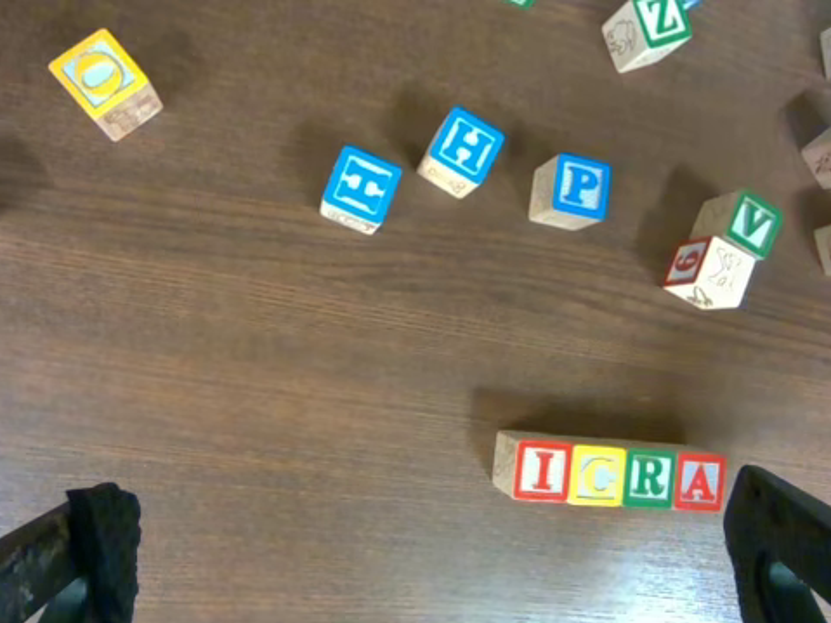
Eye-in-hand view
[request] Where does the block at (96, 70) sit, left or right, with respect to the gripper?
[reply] left
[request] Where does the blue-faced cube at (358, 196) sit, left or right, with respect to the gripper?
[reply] left
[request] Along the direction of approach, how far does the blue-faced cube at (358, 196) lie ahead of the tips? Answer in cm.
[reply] 19.4 cm
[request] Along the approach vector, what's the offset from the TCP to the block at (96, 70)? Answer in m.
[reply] 0.196 m
